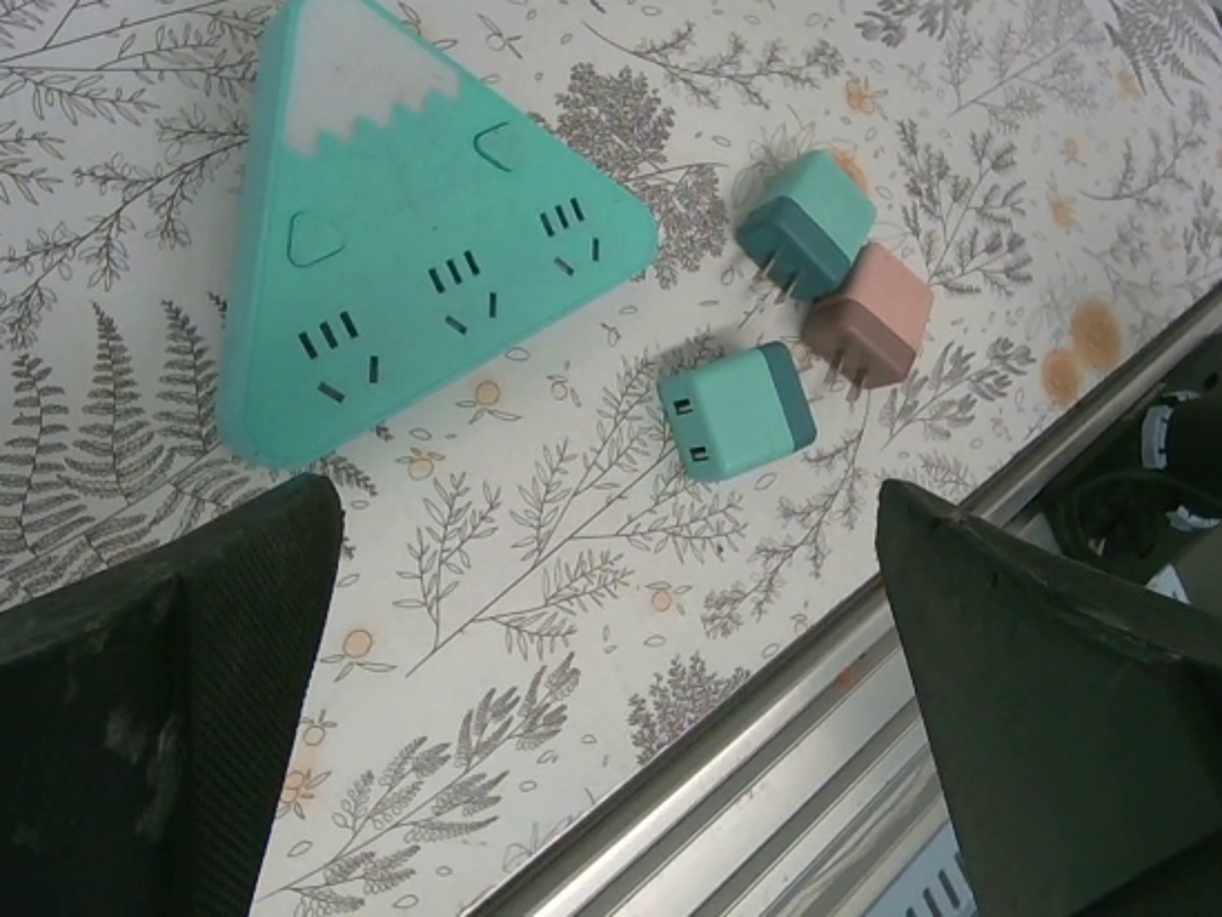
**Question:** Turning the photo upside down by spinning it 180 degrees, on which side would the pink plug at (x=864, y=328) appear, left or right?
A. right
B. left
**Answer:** B

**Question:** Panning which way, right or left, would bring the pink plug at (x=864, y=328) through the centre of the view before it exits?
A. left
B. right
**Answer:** B

